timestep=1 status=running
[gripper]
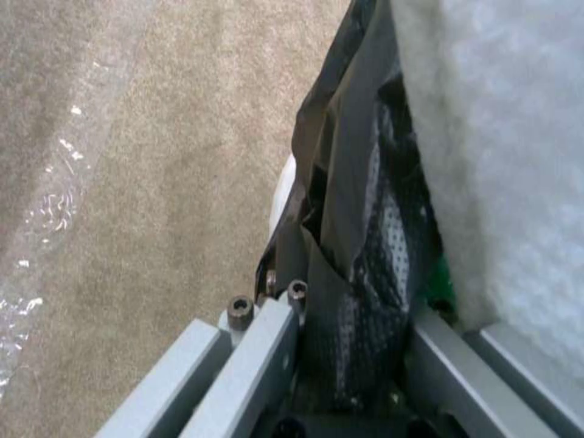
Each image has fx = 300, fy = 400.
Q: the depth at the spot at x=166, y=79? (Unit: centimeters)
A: 44.9 centimeters
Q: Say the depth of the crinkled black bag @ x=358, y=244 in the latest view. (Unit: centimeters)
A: 7.3 centimeters
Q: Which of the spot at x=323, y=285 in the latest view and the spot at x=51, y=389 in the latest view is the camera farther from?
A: the spot at x=51, y=389 in the latest view
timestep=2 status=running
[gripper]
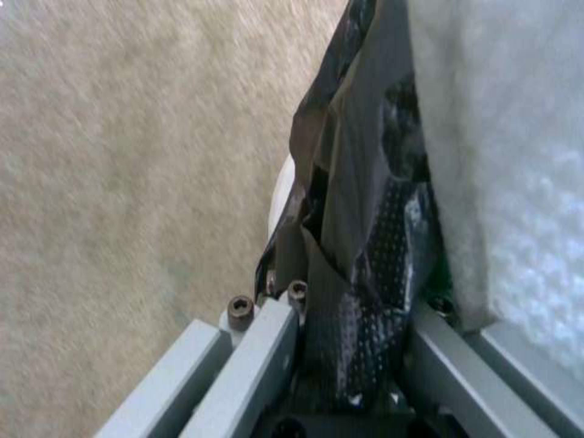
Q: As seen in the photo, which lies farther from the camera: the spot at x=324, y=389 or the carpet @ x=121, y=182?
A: the carpet @ x=121, y=182
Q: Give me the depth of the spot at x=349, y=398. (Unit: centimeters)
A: 7.4 centimeters
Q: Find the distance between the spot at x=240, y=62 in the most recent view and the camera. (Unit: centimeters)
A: 39.5 centimeters
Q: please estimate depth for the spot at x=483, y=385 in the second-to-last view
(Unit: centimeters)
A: 6.3 centimeters
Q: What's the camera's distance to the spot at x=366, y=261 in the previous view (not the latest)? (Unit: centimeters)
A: 7.3 centimeters
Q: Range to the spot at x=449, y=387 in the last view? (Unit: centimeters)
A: 6.7 centimeters
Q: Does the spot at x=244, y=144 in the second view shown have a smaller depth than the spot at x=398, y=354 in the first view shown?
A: nope
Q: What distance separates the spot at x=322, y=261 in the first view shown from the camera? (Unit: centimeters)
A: 8.5 centimeters
